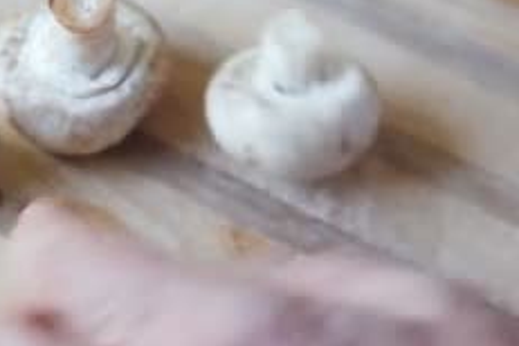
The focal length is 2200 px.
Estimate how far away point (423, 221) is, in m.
0.49
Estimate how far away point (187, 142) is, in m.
0.50
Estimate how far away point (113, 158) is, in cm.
49.8
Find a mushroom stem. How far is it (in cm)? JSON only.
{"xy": [84, 21], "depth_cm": 47.4}
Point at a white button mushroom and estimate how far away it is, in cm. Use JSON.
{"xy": [77, 68], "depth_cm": 48.4}
